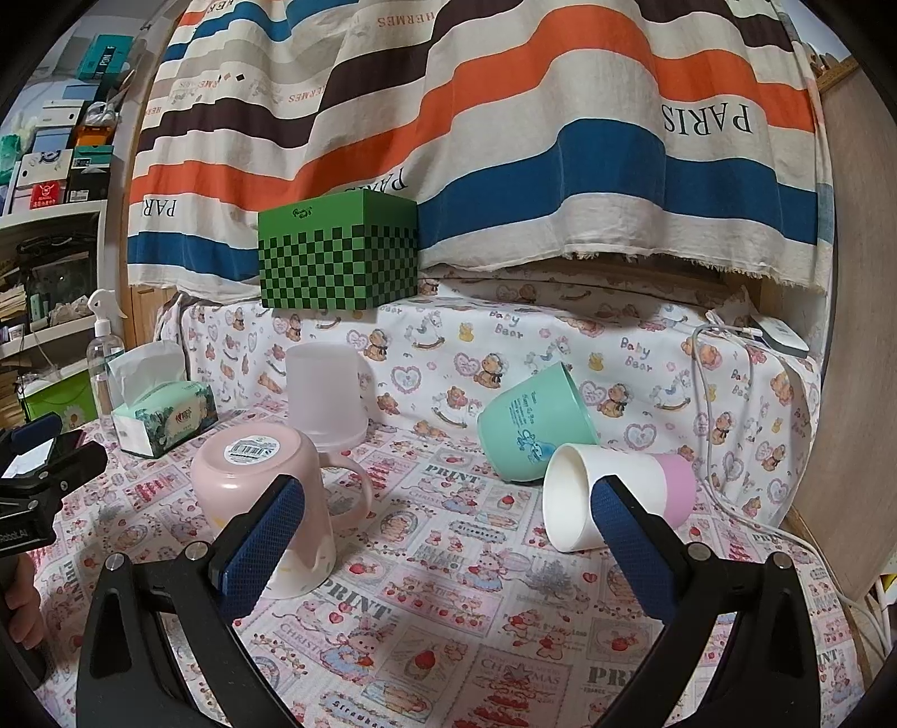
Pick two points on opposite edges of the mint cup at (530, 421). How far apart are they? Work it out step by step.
Real span ≈ 6.8 cm
Edge pixels: (511, 387), (551, 456)
Apparent span = √((551 - 511)² + (456 - 387)²) = 80 px
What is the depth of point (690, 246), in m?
0.281
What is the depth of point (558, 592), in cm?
18.7
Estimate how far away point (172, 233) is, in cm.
45.8
